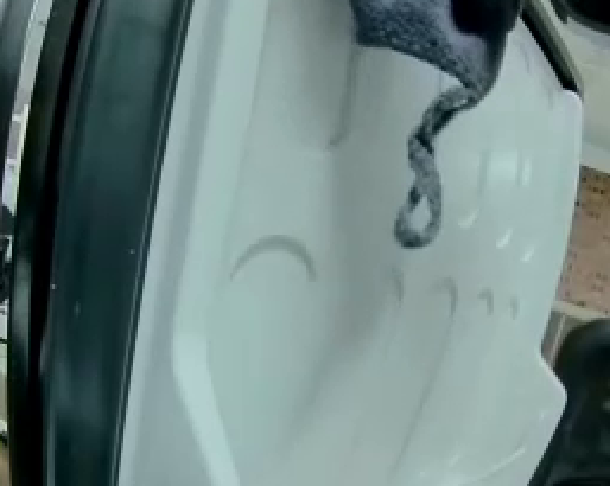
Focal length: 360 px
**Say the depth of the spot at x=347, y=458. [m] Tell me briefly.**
From the viewpoint of this photo, the spot at x=347, y=458 is 0.182 metres away.

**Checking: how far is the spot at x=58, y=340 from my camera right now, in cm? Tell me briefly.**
From the lens, the spot at x=58, y=340 is about 7.4 centimetres away.

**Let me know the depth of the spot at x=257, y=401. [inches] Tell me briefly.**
The spot at x=257, y=401 appears at a camera distance of 5.3 inches.

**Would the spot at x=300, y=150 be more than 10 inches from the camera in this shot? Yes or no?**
no

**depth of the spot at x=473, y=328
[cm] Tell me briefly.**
Along the camera's viewing axis, the spot at x=473, y=328 is 24.8 centimetres out.

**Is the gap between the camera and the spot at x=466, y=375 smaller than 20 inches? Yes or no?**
yes

